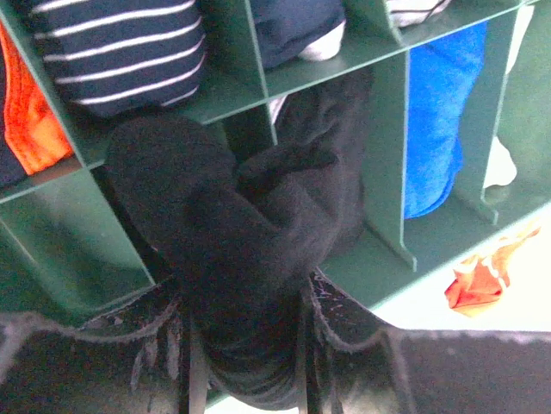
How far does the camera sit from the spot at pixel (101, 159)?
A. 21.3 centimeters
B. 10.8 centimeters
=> B
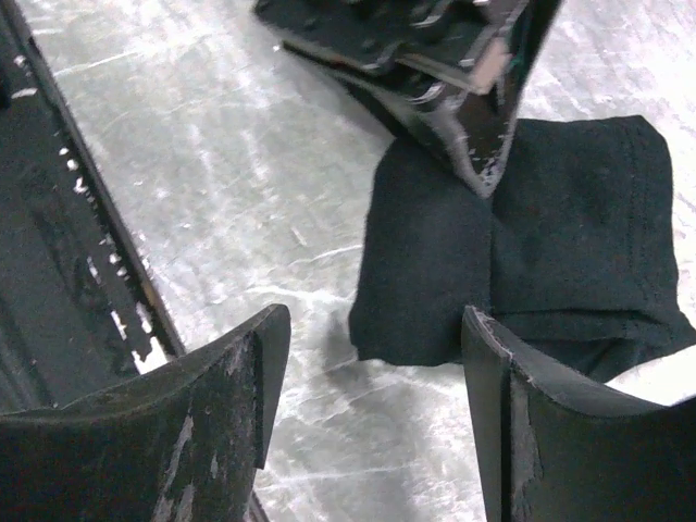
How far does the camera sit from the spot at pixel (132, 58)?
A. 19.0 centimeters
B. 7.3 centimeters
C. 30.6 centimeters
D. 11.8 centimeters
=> A
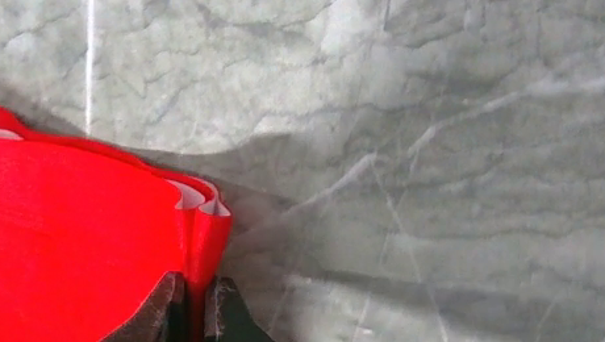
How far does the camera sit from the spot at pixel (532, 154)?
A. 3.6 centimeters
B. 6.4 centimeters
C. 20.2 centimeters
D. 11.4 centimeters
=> D
